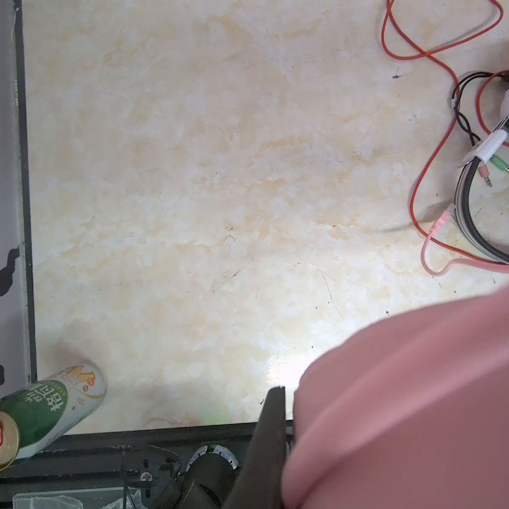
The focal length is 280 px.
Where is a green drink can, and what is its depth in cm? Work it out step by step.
Pixel: (24, 421)
Edges: (19, 390), (53, 441)
Apparent span = sqrt((53 - 19)**2 + (441 - 390)**2) = 61 px
Real span ~ 6.2 cm
Distance from the camera = focal length * real span / apparent span = 280 * 6.2 / 61 = 28.5 cm
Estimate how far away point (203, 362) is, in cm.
38.3
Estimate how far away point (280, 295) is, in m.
0.380
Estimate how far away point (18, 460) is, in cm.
28.1
